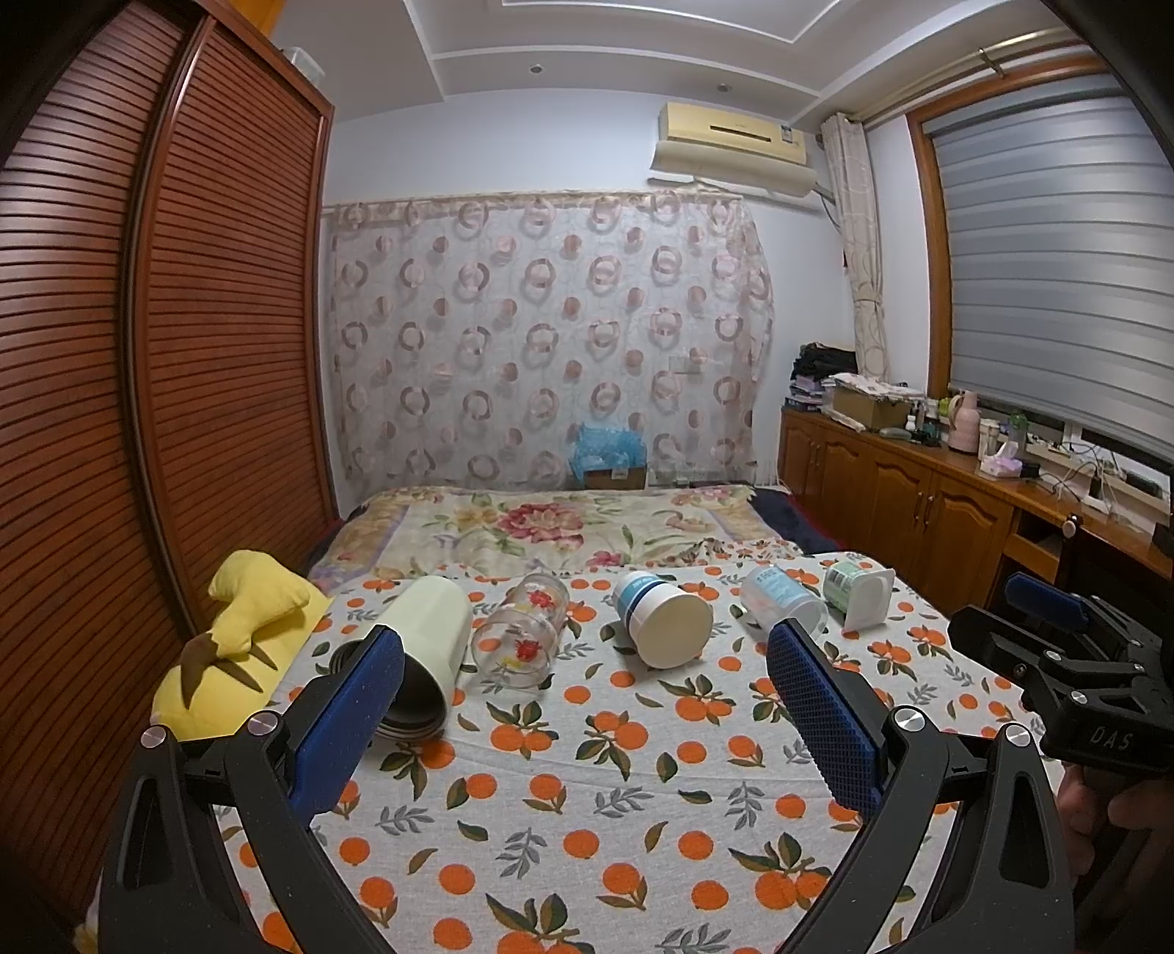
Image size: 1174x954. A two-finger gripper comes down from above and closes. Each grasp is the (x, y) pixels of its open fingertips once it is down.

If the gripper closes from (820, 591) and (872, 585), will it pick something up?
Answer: Yes

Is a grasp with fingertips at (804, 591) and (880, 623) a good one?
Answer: No

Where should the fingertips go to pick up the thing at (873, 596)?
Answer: [[822, 575], [892, 602]]

